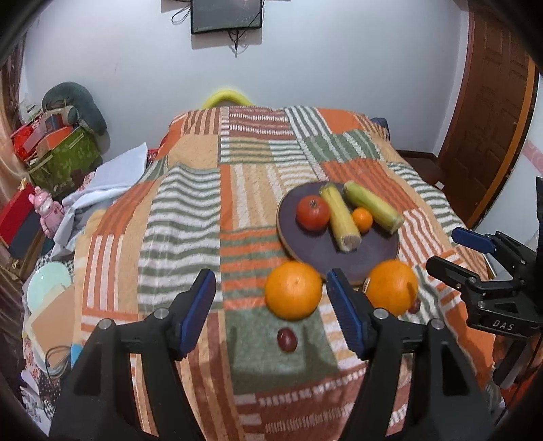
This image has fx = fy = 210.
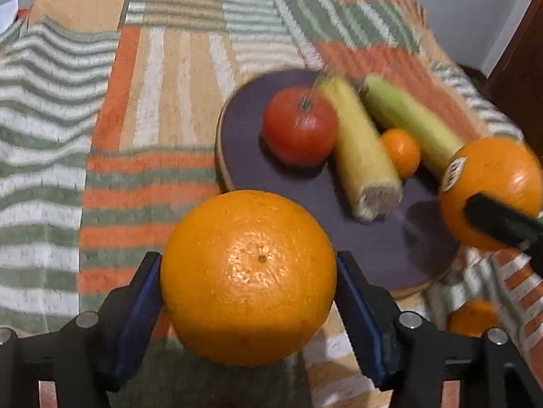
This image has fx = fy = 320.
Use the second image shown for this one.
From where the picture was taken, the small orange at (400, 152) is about 20 centimeters away.
